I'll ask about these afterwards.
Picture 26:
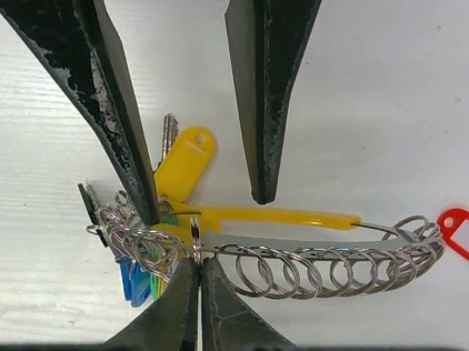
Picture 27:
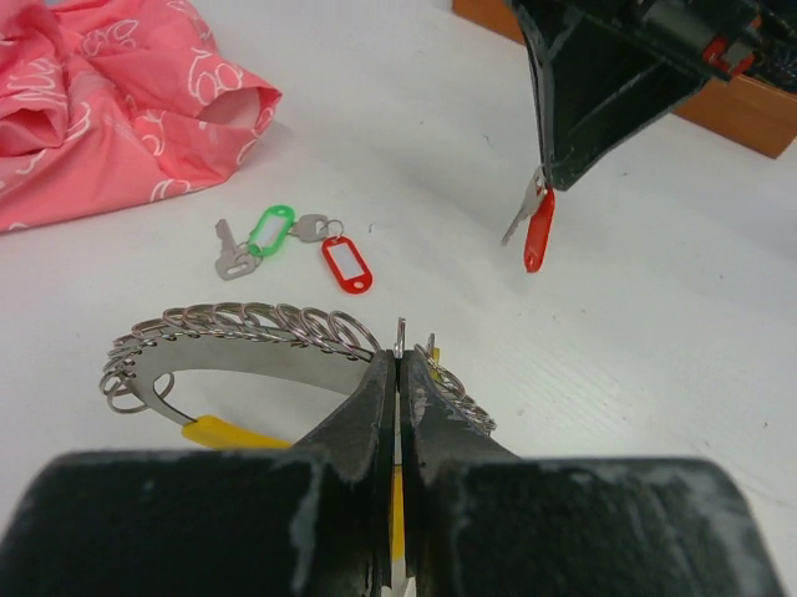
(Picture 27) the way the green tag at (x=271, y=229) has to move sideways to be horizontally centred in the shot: right.
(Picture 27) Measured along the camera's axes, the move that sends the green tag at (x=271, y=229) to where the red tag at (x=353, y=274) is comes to 5.7 cm right, 3.1 cm down and 1.7 cm back.
